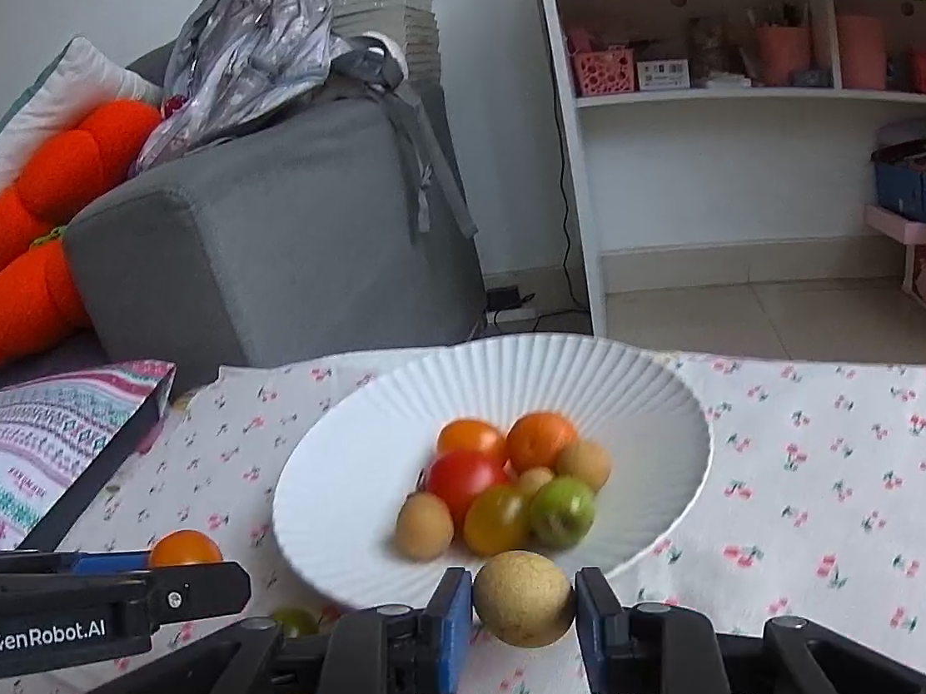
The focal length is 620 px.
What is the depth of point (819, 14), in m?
0.81
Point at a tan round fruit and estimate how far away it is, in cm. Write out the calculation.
Position in the image: (524, 598)
Edge pixels: (523, 551), (523, 648)
Apparent span = 648 - 551 = 97 px
Physical span: about 2.2 cm
Depth = focal length * physical span / apparent span = 620 * 2.2 / 97 = 14.1 cm
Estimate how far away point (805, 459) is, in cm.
30.2
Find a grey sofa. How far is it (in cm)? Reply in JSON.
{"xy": [278, 232], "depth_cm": 52.7}
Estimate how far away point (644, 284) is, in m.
1.31
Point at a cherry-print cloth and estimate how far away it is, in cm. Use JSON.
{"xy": [903, 507], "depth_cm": 26.2}
